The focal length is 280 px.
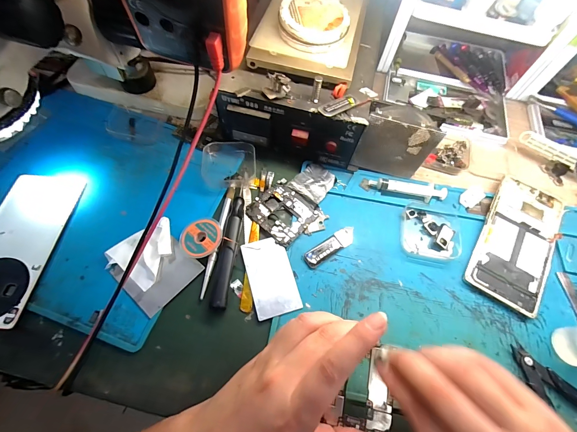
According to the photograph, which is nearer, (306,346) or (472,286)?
(306,346)

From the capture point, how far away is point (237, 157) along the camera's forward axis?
0.36 meters

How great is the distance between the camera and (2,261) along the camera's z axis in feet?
0.93

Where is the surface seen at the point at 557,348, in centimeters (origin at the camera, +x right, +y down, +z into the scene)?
(26.8, 13.2, 28.3)

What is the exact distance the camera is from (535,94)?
429 millimetres

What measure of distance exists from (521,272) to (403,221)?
0.13 m

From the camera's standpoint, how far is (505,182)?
0.36 m

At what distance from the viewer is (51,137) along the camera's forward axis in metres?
0.36

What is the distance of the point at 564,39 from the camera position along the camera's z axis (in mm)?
363

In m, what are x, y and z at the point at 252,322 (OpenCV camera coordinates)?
(-0.036, 0.105, 0.279)

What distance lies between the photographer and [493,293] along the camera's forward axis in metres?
0.30

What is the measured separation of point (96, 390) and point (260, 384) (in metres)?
0.16

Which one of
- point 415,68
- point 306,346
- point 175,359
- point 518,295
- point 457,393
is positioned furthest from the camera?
point 415,68

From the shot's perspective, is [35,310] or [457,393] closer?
[457,393]

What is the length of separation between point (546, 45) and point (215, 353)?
0.55 m

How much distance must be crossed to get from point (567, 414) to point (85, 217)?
0.52 meters

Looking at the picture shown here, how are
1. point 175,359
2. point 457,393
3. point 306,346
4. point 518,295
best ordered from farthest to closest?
point 518,295
point 175,359
point 306,346
point 457,393

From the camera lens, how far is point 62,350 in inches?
10.18

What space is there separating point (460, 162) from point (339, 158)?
0.553ft

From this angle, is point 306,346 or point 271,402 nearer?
point 271,402

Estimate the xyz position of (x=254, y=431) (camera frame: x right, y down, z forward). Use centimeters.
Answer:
(-2.2, 14.1, 18.6)

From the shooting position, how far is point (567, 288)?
0.31 metres

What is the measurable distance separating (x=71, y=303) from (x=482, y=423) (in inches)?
13.42
